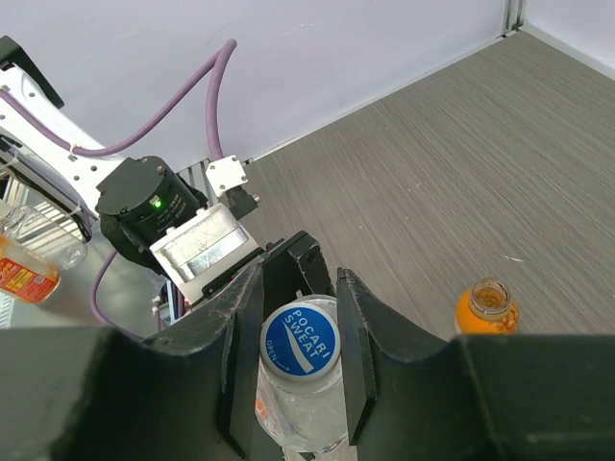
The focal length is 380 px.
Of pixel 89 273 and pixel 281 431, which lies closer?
pixel 281 431

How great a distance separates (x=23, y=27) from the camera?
0.559 m

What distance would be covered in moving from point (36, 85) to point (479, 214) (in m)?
0.563

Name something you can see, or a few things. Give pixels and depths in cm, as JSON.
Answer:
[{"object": "squat orange bottle", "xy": [487, 309], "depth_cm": 36.7}]

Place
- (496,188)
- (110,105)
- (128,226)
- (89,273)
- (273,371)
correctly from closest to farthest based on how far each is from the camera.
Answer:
(273,371), (128,226), (496,188), (110,105), (89,273)

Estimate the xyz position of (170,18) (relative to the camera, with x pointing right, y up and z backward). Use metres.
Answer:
(-0.225, 0.344, -0.606)

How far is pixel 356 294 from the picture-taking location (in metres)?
0.110

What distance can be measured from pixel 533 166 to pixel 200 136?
2.003 ft

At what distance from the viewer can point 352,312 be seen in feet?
0.311

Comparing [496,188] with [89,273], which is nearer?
[496,188]

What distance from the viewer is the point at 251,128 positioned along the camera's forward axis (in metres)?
0.796

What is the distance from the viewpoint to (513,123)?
0.624 metres

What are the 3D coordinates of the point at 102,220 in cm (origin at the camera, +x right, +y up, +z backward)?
(-14.8, 0.7, -26.8)

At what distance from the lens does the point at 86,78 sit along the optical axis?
2.072 ft

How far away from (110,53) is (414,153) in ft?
1.761

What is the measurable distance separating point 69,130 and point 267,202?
1.213 feet

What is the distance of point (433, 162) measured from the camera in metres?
0.629

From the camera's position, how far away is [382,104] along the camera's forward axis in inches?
29.59
